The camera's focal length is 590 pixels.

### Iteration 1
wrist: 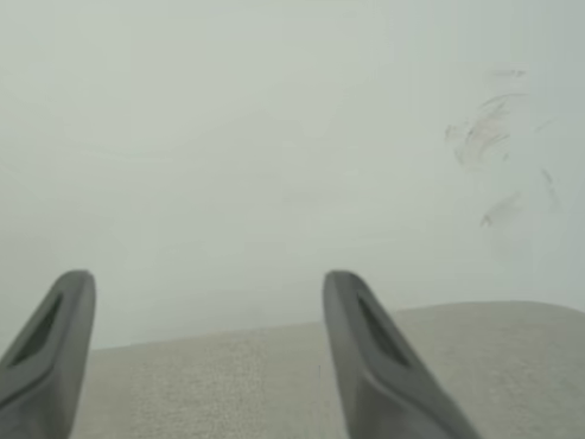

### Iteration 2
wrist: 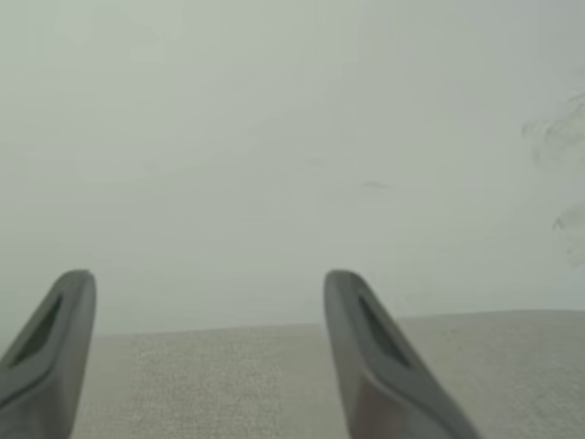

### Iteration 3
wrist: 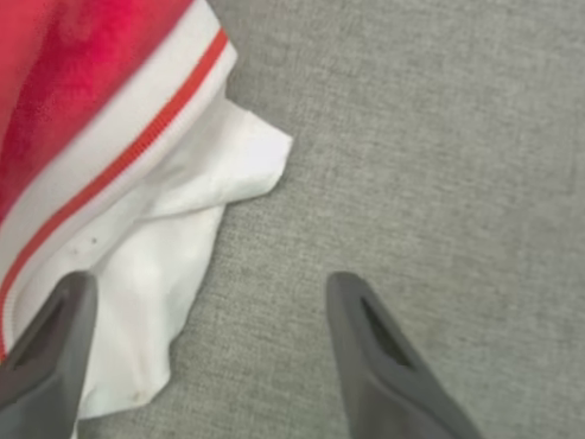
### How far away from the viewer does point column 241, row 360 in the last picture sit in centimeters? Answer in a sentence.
That's 14.9 cm.

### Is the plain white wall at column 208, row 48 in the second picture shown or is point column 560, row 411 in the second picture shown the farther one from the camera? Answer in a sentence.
The plain white wall at column 208, row 48 in the second picture shown lies farther out.

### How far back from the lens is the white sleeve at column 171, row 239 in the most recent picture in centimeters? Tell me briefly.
About 14.7 cm.

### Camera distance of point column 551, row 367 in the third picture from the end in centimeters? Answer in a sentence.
Its depth is about 41.7 cm.

